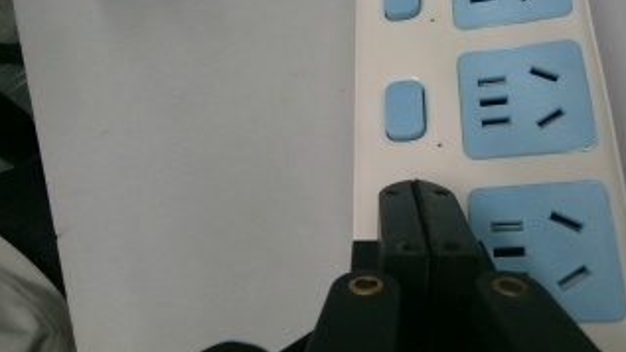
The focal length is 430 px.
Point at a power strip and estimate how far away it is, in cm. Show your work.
Pixel: (484, 119)
Opposite edges: (356, 155), (617, 155)
Apparent span = 617 − 356 = 261 px
Real span ≈ 6.9 cm
Depth = focal length × real span ÷ apparent span = 430 × 6.9 ÷ 261 = 11.4 cm
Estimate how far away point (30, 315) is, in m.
0.26
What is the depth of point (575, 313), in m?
0.10
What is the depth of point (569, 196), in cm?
10.8
